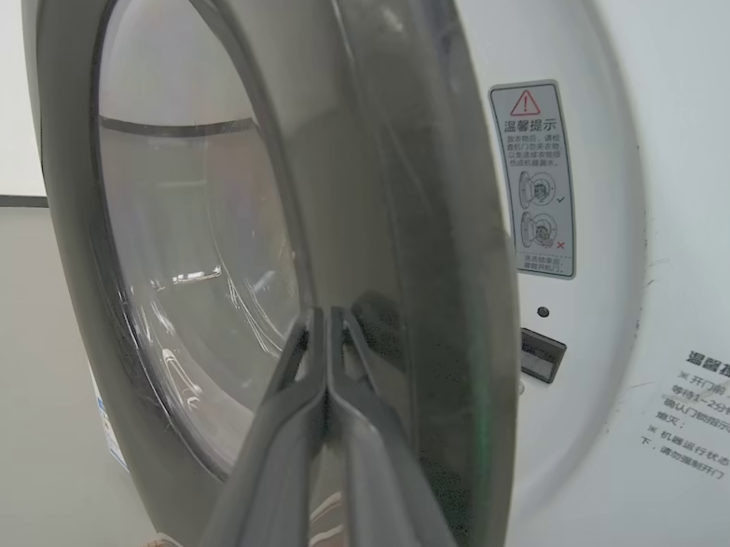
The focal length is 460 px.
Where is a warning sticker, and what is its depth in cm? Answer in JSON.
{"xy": [529, 117], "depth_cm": 18.1}
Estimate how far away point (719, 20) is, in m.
0.125
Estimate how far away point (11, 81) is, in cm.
114.0
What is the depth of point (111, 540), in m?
0.560
